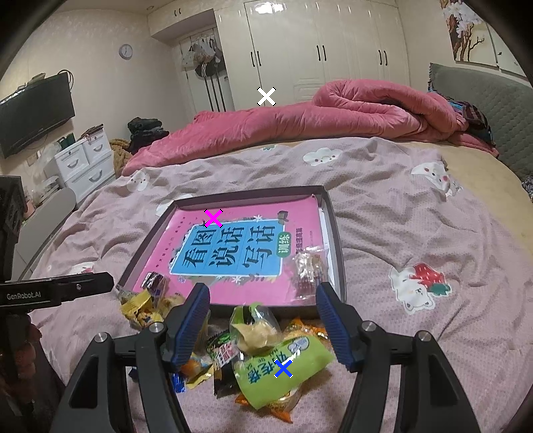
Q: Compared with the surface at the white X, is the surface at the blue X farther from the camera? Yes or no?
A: no
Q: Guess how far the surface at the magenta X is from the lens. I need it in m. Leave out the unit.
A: 0.375
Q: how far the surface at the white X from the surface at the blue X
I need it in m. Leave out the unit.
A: 2.736
